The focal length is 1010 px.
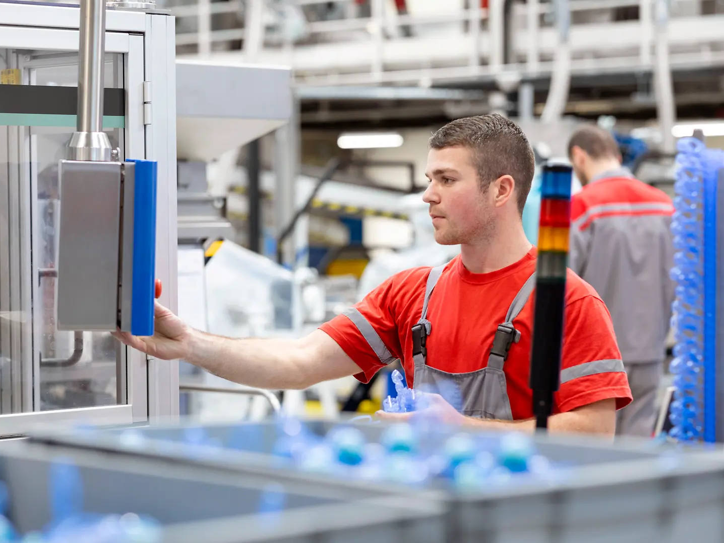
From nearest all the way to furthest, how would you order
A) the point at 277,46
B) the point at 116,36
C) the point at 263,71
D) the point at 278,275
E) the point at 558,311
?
1. the point at 558,311
2. the point at 116,36
3. the point at 263,71
4. the point at 278,275
5. the point at 277,46

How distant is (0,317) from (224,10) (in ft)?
23.6

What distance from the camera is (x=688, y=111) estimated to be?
11915 mm

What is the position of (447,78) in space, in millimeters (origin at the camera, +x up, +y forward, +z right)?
(1612, 8476, 710)

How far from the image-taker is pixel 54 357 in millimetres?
2086

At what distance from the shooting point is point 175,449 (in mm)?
1085

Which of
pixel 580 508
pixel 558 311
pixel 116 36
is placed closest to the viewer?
pixel 580 508

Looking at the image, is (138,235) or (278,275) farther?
(278,275)

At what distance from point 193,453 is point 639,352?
3592mm

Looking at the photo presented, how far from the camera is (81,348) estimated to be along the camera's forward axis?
210 centimetres

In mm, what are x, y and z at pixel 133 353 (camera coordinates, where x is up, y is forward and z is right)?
(-170, 2086, -474)

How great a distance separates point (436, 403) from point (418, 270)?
0.54 meters

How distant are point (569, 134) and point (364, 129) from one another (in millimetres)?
7291

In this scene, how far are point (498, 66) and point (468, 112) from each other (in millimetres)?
1916

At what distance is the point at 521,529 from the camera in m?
0.91

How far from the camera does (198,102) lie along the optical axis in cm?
255

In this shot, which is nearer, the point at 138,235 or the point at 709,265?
the point at 138,235

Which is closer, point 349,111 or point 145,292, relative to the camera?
point 145,292

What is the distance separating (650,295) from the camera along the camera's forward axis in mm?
4434

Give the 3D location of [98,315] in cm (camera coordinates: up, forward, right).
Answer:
(-7, 147, -39)

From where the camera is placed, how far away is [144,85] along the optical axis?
2.06 metres

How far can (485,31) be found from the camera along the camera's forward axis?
8.77 m

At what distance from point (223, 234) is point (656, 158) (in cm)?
533
